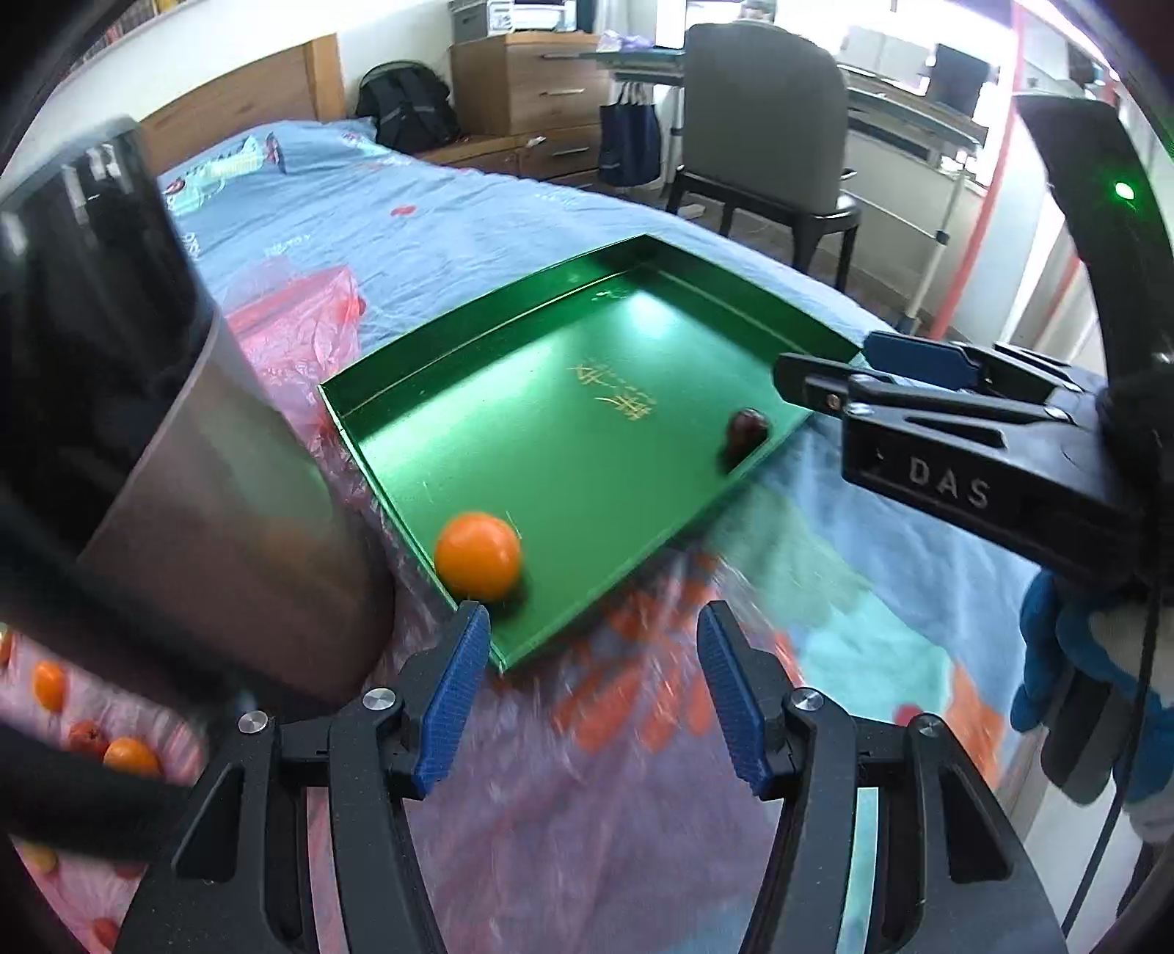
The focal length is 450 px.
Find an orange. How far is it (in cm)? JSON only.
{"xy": [478, 556], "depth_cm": 18.3}
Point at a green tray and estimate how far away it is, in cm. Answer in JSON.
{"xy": [470, 353], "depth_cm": 30.2}
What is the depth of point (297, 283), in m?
0.384
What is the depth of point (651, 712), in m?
0.165
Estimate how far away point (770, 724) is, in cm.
6.9
